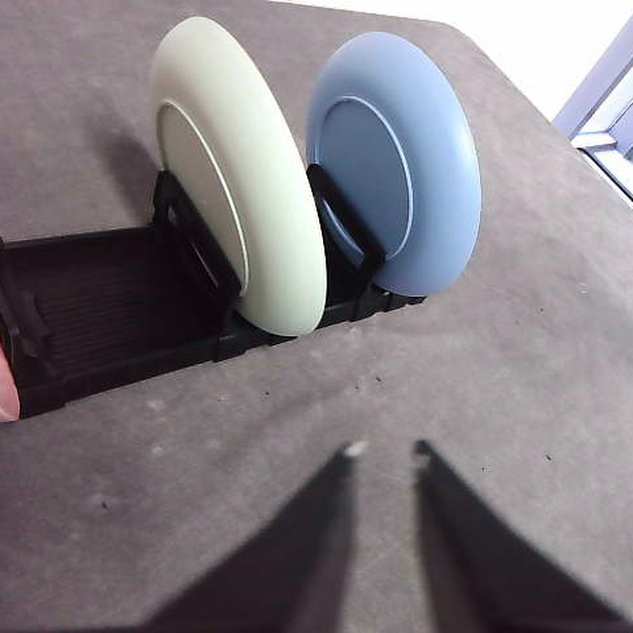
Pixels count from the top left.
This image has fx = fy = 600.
<question>To get to the blue plate located at 389,128 in this view, which way must the dish rack located at 102,310 slide, left or right?</question>
<answer>Right</answer>
<question>To reach the dish rack located at 102,310, which vertical direction in the picture must the blue plate located at 389,128 travel?</question>
<answer>Down</answer>
<question>Can you tell me whether moving the gripper 27in forward would bring its fingertips beyond the blue plate located at 389,128?</question>
<answer>Yes</answer>
